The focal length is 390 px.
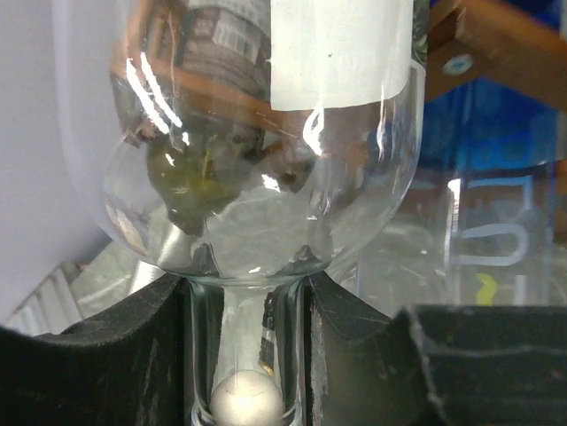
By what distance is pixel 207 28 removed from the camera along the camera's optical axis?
91 mm

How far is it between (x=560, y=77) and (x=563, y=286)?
0.686 ft

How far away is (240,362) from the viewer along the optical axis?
104mm

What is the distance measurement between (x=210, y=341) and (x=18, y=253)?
1.394 ft

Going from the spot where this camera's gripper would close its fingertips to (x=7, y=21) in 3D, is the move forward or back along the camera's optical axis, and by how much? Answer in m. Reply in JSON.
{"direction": "forward", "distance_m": 0.123}

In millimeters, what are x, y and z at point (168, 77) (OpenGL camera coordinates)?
(-28, 33, -91)

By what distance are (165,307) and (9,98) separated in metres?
0.32

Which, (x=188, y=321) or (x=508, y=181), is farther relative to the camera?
(x=508, y=181)

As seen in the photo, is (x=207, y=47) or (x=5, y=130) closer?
(x=207, y=47)

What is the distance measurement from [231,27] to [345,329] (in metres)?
0.07

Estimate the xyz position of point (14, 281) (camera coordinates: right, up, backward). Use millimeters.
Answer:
(-327, -84, -450)

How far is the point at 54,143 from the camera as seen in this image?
1.175 ft

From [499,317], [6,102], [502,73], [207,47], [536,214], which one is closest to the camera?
[499,317]

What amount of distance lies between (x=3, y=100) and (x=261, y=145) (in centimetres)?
31.8

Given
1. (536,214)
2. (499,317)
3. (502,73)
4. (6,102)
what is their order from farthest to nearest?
(6,102) → (536,214) → (502,73) → (499,317)

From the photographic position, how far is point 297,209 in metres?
0.10

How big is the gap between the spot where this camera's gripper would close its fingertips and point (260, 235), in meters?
0.05

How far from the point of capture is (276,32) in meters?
0.09

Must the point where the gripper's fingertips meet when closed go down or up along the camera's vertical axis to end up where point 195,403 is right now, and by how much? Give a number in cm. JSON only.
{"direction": "down", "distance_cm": 3.5}

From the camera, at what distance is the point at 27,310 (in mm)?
472

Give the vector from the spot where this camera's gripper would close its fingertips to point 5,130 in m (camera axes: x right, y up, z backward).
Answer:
(-0.231, 0.090, -0.174)

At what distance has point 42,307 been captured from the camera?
46.4cm

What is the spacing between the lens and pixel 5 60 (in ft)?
0.94

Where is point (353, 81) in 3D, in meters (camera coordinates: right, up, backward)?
(0.018, 0.034, -0.101)

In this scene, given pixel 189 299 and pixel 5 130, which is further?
pixel 5 130

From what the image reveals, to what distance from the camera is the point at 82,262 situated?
468 millimetres

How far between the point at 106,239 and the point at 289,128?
0.43 meters
